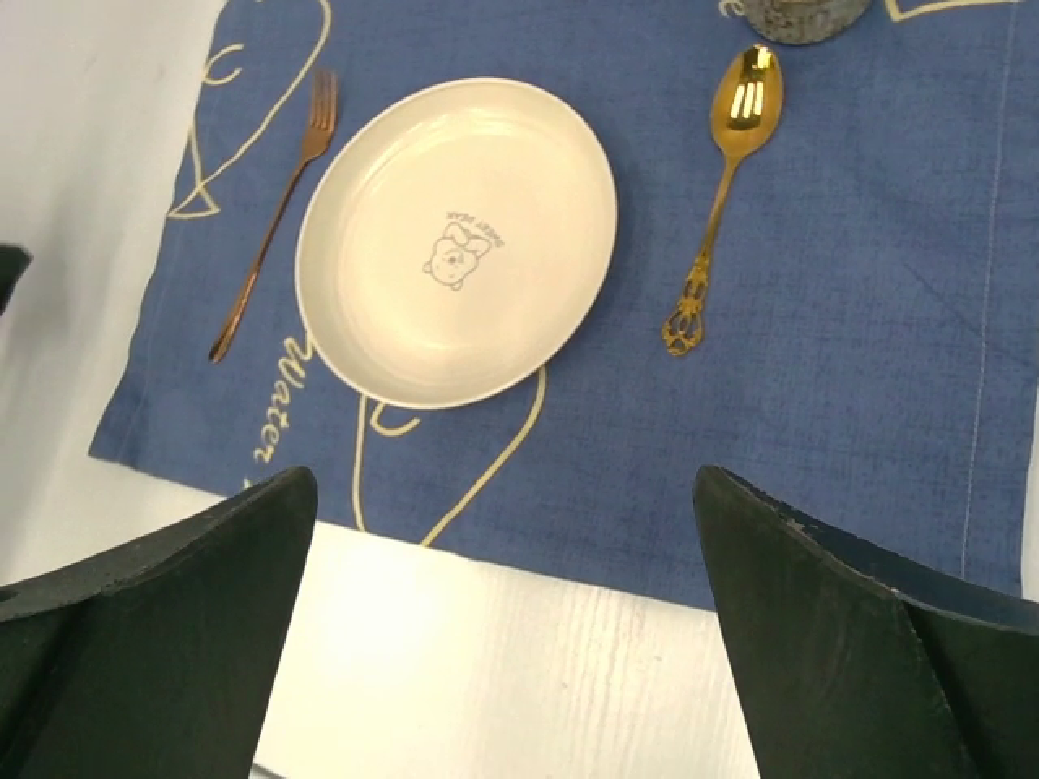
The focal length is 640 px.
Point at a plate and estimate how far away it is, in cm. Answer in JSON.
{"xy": [487, 164], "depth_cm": 38.1}
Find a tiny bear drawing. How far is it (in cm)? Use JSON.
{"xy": [450, 265], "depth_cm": 37.8}
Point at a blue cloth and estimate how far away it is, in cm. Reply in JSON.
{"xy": [844, 406], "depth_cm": 29.4}
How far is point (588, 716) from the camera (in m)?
0.31
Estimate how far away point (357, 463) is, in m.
0.38
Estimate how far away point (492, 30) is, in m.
0.40
